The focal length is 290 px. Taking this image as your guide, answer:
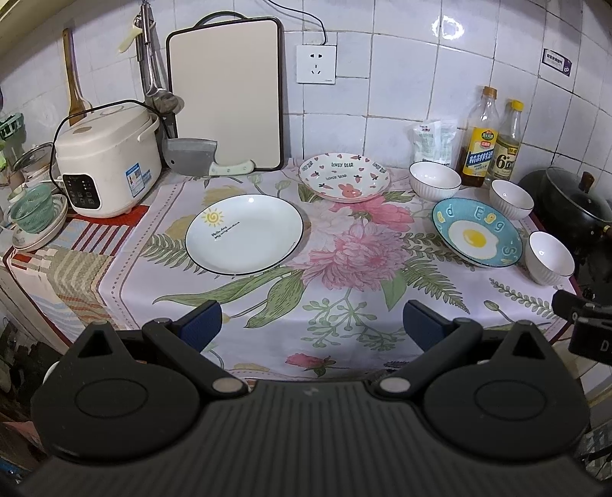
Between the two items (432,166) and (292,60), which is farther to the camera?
(432,166)

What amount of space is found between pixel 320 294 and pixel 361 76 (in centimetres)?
48.3

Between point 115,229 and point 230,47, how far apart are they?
473 mm

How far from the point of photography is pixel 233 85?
1.864ft

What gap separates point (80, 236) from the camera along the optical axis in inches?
20.03

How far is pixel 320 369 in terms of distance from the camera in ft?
1.539

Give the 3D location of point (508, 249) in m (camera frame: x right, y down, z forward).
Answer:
(0.387, 0.027, 0.458)

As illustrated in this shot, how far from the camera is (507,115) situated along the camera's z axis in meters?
0.555

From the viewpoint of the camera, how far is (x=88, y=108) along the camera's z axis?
0.605 m

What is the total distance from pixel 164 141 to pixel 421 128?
0.638 m

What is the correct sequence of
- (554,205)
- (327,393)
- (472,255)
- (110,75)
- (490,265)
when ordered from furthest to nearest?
(110,75), (554,205), (472,255), (490,265), (327,393)

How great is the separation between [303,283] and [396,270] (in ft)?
0.495

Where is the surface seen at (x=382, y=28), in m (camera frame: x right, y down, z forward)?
(0.160, -0.448, 0.484)

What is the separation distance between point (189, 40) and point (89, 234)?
0.501 metres

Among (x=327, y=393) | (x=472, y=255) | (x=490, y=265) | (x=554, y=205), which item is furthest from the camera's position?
(x=554, y=205)

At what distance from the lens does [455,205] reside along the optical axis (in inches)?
21.44

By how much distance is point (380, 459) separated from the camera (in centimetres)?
3.8

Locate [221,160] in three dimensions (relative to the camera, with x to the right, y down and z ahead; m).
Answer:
(-0.216, -0.186, 0.672)

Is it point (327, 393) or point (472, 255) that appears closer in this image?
point (327, 393)

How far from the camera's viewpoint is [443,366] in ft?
0.217

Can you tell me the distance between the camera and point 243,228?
1.724ft

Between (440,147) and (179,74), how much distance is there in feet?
2.132

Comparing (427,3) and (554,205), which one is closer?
(427,3)
